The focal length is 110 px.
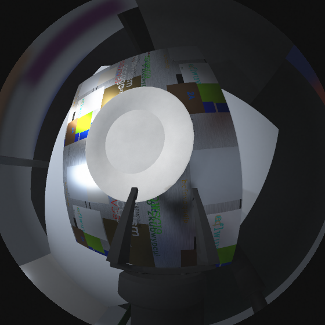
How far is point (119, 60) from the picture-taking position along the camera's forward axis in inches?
53.46

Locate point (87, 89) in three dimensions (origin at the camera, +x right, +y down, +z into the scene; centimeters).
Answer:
(-24.3, -23.8, 24.6)

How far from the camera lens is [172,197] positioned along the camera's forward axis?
17.0 centimetres

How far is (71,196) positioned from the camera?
22.3 cm

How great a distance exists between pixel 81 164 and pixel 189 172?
242 mm

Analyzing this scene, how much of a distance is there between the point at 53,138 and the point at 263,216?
12.614 feet

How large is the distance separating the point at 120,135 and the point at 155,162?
87mm

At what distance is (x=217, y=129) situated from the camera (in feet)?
0.536

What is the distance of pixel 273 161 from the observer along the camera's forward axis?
0.787 metres

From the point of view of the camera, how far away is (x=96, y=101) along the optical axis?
8.91 inches

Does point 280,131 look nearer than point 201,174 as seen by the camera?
No

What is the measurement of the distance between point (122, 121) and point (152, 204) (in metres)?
0.163

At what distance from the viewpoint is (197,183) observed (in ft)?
0.539

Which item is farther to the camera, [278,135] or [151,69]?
[278,135]

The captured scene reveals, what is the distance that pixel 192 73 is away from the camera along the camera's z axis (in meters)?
0.179

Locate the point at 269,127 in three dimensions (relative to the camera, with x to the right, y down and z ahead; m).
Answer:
(0.215, -0.071, 0.140)

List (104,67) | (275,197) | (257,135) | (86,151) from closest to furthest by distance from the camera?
1. (257,135)
2. (86,151)
3. (104,67)
4. (275,197)
